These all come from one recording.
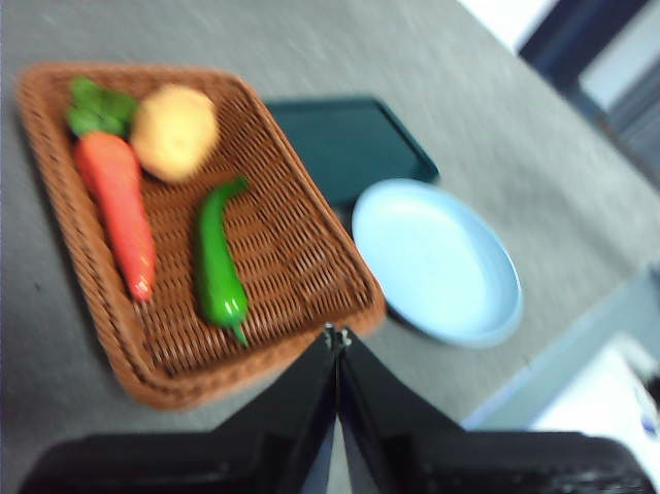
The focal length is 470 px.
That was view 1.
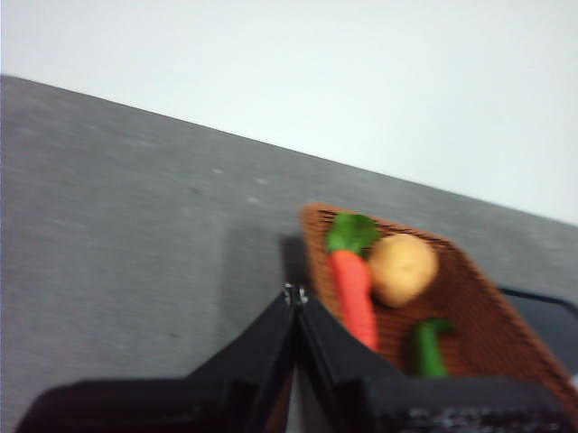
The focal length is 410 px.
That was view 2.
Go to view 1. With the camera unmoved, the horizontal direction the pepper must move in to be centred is right.
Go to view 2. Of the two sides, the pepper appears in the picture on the right.
